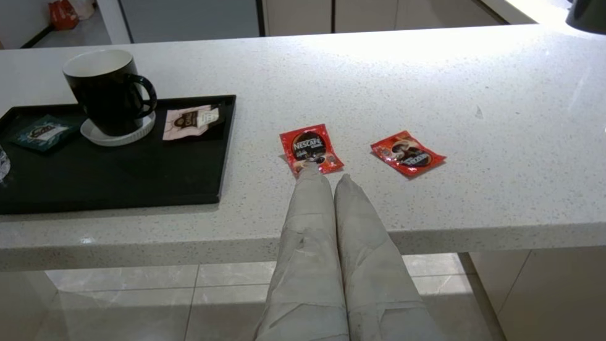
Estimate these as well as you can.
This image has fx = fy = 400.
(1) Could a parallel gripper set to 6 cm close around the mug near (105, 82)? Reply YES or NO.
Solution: NO
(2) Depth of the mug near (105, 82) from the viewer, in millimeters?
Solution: The depth is 503 mm.
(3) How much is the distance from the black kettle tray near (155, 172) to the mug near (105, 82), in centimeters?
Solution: ~13.0 cm
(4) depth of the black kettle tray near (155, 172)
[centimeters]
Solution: Estimated at 50.8 cm.
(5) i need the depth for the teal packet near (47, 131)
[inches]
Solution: Close to 22.5 in.
